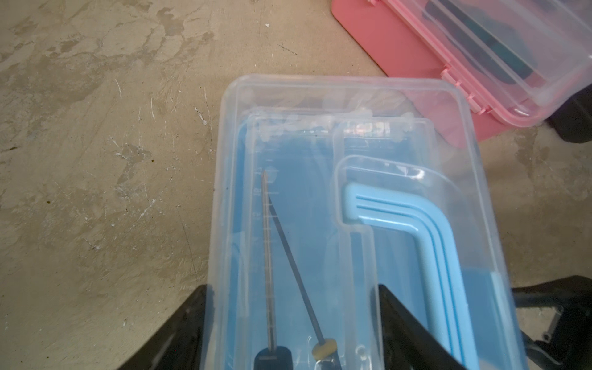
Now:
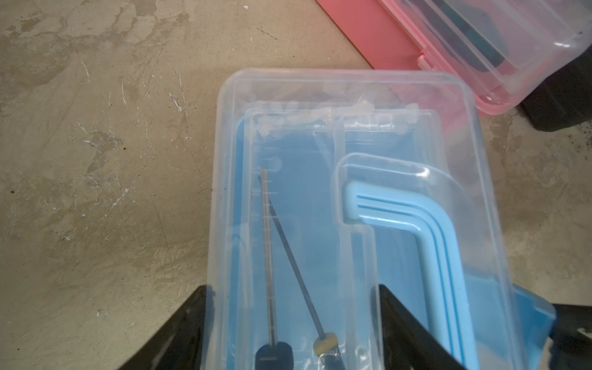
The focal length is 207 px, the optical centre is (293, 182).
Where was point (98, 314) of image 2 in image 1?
[124, 324]
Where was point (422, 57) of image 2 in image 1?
[446, 71]
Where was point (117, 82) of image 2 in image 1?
[147, 97]
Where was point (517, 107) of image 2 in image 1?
[546, 119]
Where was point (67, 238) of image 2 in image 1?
[97, 247]
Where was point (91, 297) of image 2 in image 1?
[118, 306]
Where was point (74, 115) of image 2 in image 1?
[107, 129]
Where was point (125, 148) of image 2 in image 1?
[153, 160]
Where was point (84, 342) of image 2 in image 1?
[111, 351]
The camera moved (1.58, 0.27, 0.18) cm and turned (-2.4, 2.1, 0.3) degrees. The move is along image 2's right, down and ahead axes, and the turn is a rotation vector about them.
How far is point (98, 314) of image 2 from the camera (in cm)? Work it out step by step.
In image 1: (124, 324)
Lens distortion: small, but non-square pixels can throw off triangulation
Depth: about 18.9 cm
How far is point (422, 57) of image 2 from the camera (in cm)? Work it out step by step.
In image 1: (446, 71)
Lens distortion: small, but non-square pixels can throw off triangulation
Depth: about 19.7 cm
